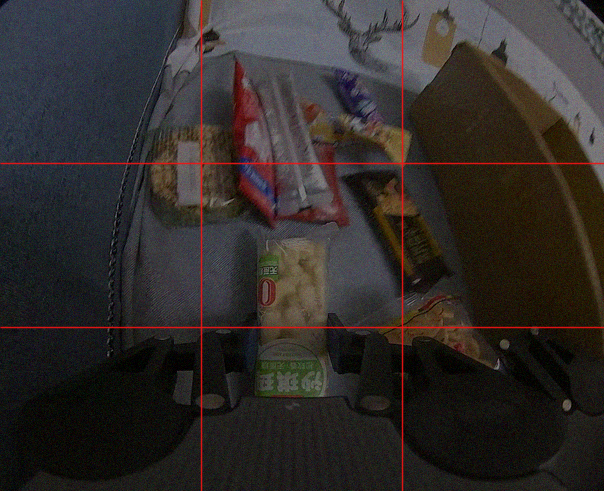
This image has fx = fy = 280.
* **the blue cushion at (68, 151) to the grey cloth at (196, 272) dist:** 4 in.
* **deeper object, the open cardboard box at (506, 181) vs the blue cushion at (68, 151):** The open cardboard box.
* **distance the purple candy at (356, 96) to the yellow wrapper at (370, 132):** 3 in.
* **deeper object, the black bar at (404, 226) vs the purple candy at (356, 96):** The purple candy.
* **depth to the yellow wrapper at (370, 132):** 8 in.
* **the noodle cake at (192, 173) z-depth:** 7 in.
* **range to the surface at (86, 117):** 4 in.
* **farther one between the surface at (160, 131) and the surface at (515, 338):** The surface at (160, 131).
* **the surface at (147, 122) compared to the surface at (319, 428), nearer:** The surface at (319, 428).
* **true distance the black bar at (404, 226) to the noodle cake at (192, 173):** 6 in.
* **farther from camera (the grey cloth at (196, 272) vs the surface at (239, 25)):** The surface at (239, 25).
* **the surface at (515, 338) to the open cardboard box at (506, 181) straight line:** 5 in.
